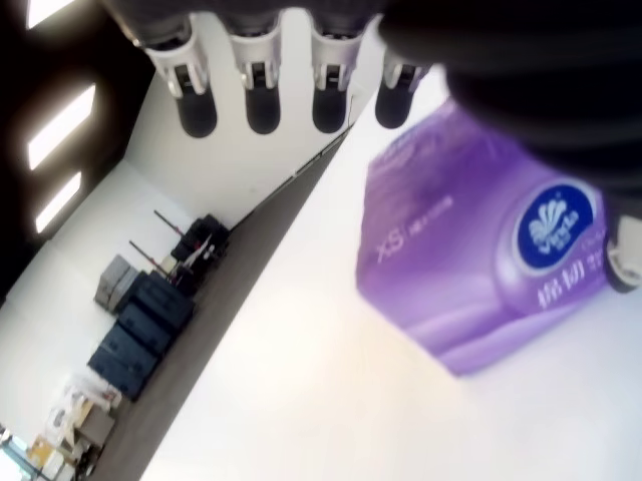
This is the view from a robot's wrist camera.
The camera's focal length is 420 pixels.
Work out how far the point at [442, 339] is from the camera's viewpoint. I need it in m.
0.136 m or so.
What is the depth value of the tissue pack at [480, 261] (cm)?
That's 11.5 cm.
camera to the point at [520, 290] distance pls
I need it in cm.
11.7 cm, roughly.
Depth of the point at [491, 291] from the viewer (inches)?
Roughly 4.7 in.
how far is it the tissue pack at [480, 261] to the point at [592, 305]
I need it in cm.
Roughly 4.9 cm.
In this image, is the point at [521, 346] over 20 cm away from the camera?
Nope.
